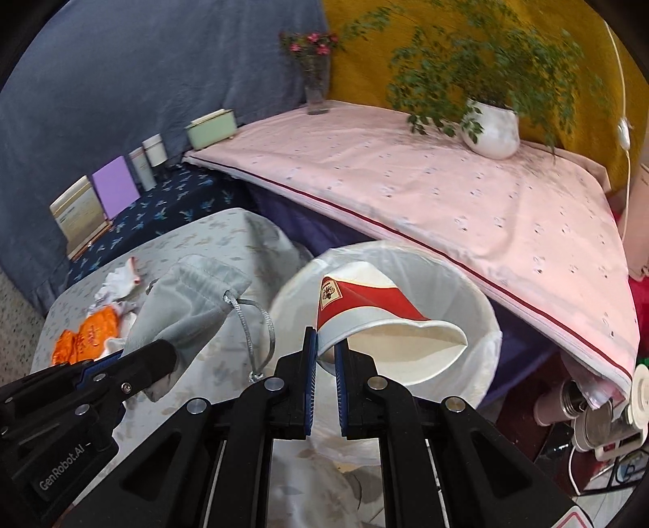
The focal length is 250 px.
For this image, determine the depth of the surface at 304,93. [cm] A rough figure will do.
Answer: 102 centimeters
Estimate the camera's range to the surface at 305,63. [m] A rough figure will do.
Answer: 0.77 meters
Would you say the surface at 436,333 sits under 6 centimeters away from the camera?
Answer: No
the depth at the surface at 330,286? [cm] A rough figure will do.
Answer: 15 centimeters
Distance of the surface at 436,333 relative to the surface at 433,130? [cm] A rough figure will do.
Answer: 72 centimeters
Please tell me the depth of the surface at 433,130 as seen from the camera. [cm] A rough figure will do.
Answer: 62 centimeters
